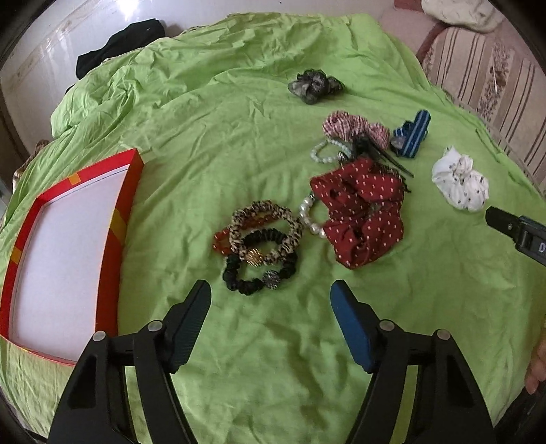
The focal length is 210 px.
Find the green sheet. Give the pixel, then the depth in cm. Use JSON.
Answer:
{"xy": [239, 137], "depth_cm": 25.7}

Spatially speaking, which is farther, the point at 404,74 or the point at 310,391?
the point at 404,74

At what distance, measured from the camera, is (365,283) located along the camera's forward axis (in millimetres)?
143

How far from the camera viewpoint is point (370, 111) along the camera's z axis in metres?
0.301

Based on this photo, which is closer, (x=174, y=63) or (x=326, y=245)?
(x=326, y=245)

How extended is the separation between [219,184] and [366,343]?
0.186 m

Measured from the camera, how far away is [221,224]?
0.178 m

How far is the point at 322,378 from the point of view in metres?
0.104

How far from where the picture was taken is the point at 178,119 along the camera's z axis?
312 millimetres

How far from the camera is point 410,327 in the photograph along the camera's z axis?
116 millimetres

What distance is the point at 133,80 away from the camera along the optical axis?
329mm

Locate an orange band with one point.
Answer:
(219, 240)

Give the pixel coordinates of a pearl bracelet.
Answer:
(312,219)

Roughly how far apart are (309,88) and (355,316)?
377mm

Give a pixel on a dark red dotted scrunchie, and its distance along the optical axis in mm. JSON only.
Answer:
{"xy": [365, 212], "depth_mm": 154}

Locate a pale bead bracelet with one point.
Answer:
(324, 154)

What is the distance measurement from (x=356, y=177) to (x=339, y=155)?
6.2 centimetres

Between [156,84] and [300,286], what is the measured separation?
1.686 feet

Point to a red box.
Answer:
(68, 246)

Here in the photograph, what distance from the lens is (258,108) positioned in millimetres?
312

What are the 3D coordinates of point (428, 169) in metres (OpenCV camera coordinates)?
(0.206, -0.077, 0.212)

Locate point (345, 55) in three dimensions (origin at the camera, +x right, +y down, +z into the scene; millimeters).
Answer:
(174, -408, 346)
